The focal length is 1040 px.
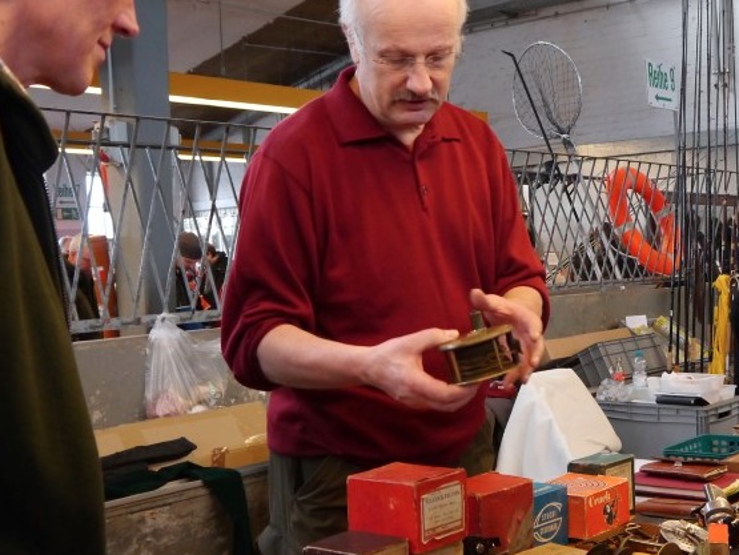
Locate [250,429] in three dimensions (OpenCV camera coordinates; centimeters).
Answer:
(-38, 49, 334)

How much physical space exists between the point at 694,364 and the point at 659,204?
165 cm

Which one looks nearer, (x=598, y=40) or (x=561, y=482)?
(x=561, y=482)

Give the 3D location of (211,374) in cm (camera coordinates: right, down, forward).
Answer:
(-52, 32, 342)

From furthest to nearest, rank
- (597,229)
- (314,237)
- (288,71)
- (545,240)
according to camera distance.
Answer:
(288,71) > (545,240) > (597,229) > (314,237)

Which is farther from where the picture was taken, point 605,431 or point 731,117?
point 731,117

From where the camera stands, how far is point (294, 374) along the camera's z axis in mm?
1464

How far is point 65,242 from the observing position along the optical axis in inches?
210

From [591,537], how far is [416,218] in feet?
1.79

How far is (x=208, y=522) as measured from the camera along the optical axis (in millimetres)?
2658

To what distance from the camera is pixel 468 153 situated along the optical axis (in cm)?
175

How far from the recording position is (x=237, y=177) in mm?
12367

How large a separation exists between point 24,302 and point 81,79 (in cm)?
25

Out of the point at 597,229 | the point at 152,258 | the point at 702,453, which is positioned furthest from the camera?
the point at 597,229

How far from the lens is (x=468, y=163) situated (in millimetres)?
1736

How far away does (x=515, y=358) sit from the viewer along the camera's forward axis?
4.36 feet

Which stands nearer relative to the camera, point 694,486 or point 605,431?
point 694,486

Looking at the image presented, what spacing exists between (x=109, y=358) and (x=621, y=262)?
377 cm

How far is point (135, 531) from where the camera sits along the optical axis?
247 cm

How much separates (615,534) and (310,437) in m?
0.48

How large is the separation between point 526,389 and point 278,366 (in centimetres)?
164

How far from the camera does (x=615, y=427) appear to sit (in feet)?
11.2

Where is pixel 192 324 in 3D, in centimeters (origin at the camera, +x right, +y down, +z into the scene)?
(-67, 18, 395)
